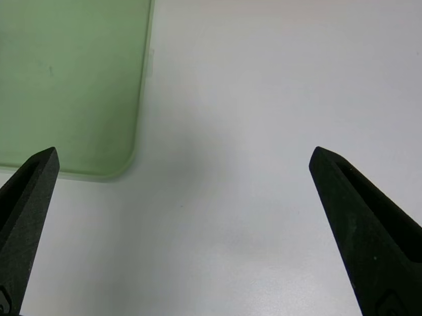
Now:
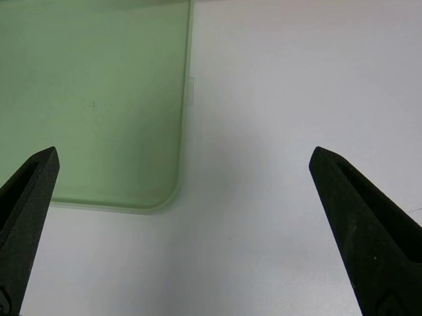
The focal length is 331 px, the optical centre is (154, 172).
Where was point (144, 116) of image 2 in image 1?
[102, 87]
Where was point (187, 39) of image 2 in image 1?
[149, 14]
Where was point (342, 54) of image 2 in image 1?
[291, 43]
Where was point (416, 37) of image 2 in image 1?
[353, 33]
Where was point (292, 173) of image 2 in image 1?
[240, 150]
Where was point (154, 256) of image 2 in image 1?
[106, 225]
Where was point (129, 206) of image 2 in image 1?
[82, 175]
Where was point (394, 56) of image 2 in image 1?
[334, 48]
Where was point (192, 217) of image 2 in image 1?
[144, 188]
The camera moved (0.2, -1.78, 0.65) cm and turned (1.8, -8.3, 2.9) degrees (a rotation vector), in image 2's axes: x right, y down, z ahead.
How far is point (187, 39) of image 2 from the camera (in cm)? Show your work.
Match in image 1: (149, 14)
Lens distortion: small
Corrected for the turn = (149, 14) rotated by (-1.8, 8.3, -2.9) degrees = (189, 25)
Shift in y = 25 - 39 = -14 px
Pixels from centre = 25 - 172 = -147 px
Depth = (focal length * move down - pixels from centre * move ahead) / shift = (331 * (-1.78) - (-147) * 0.65) / (-14) = (-589.18 - (-95.55)) / (-14) = -493.63 / (-14) = 35.3 cm
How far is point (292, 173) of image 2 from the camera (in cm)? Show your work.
Match in image 1: (240, 150)
Lens distortion: small
Corrected for the turn = (240, 150) rotated by (-1.8, 8.3, -2.9) degrees = (292, 154)
Shift in y = 154 - 173 = -19 px
Pixels from centre = 154 - 172 = -18 px
Depth = (focal length * move down - pixels from centre * move ahead) / shift = (331 * (-1.78) - (-18) * 0.65) / (-19) = (-589.18 - (-11.7)) / (-19) = -577.48 / (-19) = 30.4 cm
